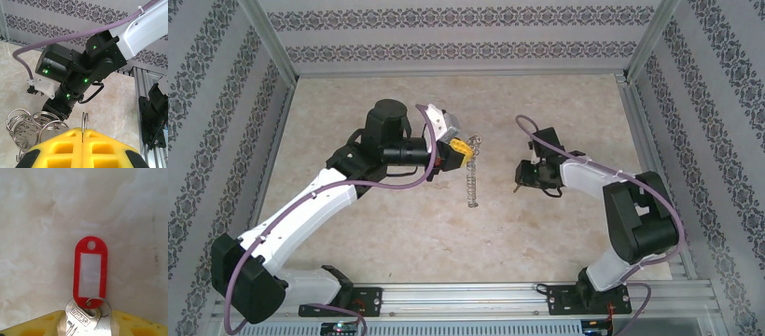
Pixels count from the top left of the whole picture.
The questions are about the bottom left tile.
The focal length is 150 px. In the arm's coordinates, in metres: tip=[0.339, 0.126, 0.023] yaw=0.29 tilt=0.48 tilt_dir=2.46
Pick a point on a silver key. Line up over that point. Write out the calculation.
Silver key: at (81, 317)
Where the gripper would land: (93, 310)
Error right in the image ≈ -0.009 m
Error up in the image ≈ -0.007 m
Image right, in the arm's axes = (cos(yaw), sin(yaw)) = (cos(0.29), sin(0.29)) = (0.958, 0.286)
Image up, in the arm's axes = (-sin(yaw), cos(yaw)) = (-0.286, 0.958)
Move = error right · image right + error up · image up = -0.009 · (0.958, 0.286) + (-0.007) · (-0.286, 0.958) = (-0.007, -0.009) m
New position = tip + move = (0.339, 0.126) + (-0.007, -0.009) = (0.332, 0.117) m
Distance to move = √((-0.007)² + (-0.009)²) = 0.011 m
Lined up before the move (within 0.02 m)? 0.011 < 0.02, so yes
